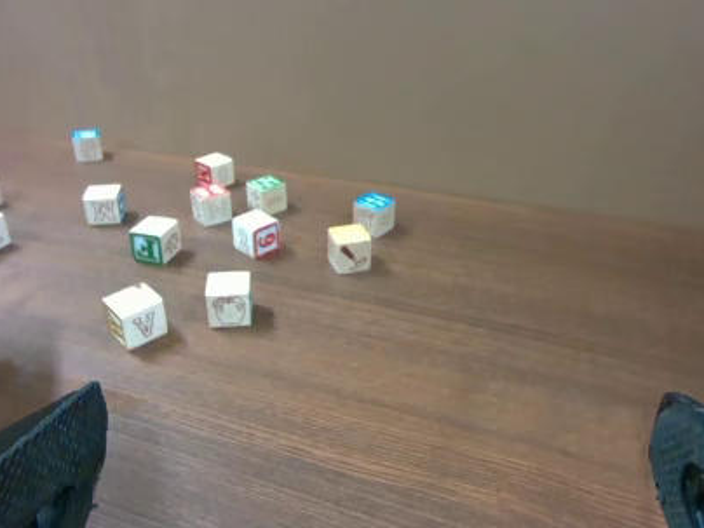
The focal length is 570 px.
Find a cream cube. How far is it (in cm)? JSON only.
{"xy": [135, 304], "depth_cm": 38.2}
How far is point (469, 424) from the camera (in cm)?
33.5
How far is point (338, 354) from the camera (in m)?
0.388
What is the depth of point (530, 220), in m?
0.587
